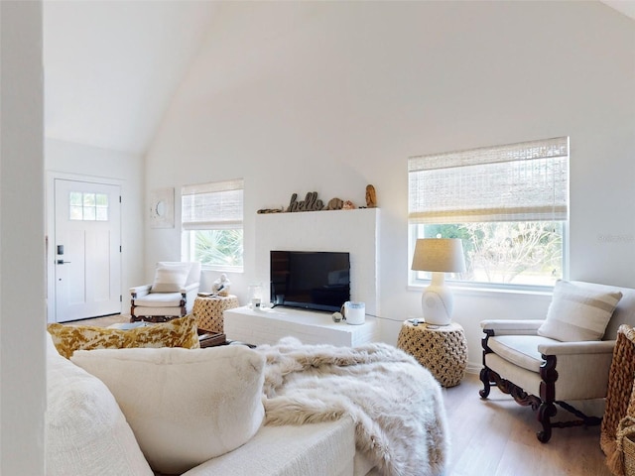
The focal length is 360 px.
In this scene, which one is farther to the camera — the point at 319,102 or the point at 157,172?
the point at 157,172

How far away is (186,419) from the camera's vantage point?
0.89 metres

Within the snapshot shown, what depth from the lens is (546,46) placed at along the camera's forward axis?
9.47 feet

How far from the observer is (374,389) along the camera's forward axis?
4.66 ft

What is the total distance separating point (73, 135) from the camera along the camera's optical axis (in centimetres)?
506

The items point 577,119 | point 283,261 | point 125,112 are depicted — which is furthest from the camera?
point 125,112

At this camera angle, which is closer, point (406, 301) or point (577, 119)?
point (577, 119)

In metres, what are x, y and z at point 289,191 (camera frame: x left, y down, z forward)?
(0.34, -0.55, 4.34)

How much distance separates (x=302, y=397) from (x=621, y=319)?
2.19 meters

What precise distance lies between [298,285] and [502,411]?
227cm

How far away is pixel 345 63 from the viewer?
3873 millimetres

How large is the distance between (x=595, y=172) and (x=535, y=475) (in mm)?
2161

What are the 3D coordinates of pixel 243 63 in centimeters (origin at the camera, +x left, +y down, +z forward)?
(95, -225, 468)

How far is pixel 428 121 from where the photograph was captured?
135 inches

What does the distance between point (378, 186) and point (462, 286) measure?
1.25 m

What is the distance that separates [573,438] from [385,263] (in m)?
1.96

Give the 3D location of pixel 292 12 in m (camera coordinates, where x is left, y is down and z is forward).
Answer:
(0.29, -2.59, 4.16)

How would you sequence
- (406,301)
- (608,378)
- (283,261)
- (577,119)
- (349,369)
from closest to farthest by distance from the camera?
(349,369) < (608,378) < (577,119) < (406,301) < (283,261)

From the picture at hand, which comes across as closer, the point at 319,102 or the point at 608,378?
the point at 608,378

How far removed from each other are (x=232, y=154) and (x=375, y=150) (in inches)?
83.2

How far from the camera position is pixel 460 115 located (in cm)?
326

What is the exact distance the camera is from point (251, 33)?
453 cm

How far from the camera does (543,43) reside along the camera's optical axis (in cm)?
290
